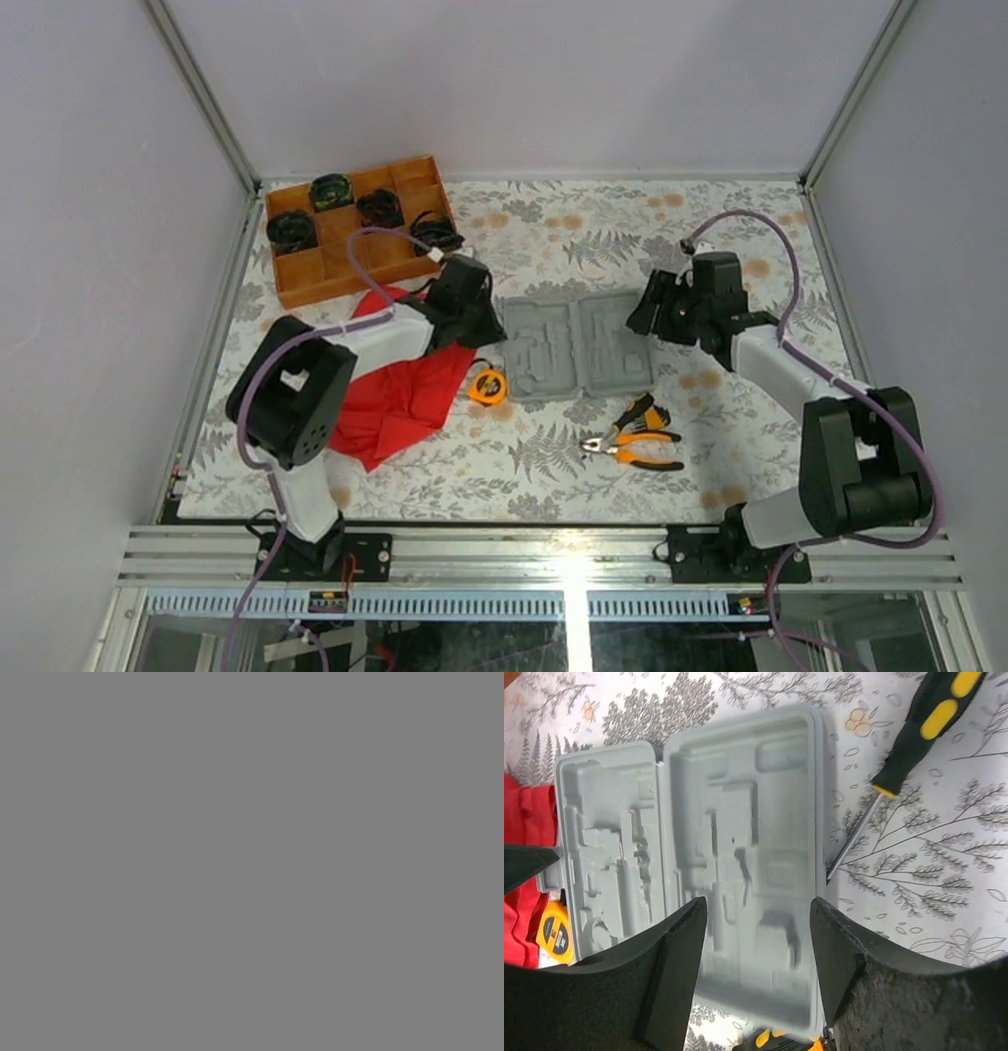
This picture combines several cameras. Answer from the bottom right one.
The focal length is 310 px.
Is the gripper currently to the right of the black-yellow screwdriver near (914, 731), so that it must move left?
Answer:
No.
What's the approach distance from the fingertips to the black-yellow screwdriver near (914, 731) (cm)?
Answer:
7.6
